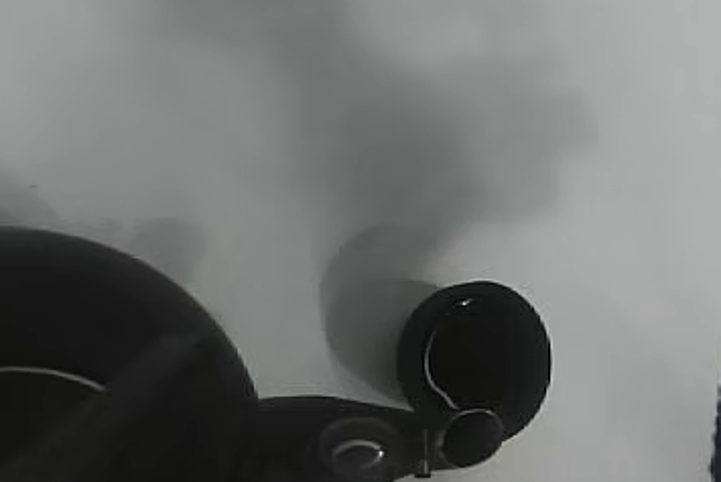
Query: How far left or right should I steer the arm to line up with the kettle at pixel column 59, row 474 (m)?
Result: Left 0.034 m.
